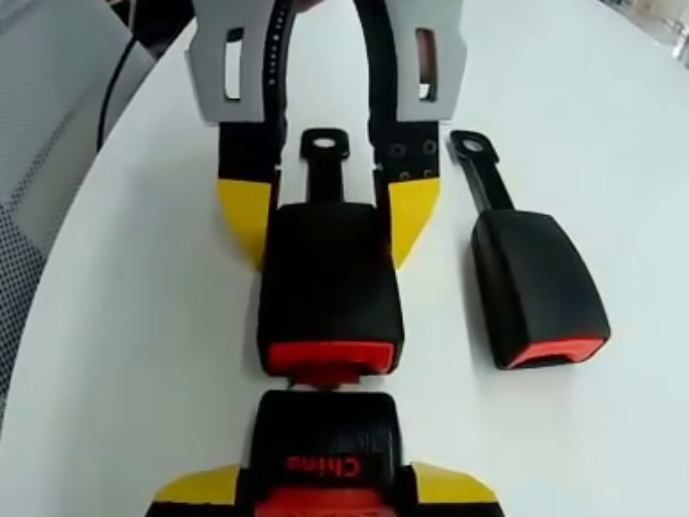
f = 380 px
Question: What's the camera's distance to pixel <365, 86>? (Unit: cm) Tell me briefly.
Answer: Depth: 26.9 cm.

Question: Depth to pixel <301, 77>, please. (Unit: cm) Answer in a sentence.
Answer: It's roughly 27.2 cm from the lens.

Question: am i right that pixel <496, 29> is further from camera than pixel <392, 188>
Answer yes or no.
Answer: Yes

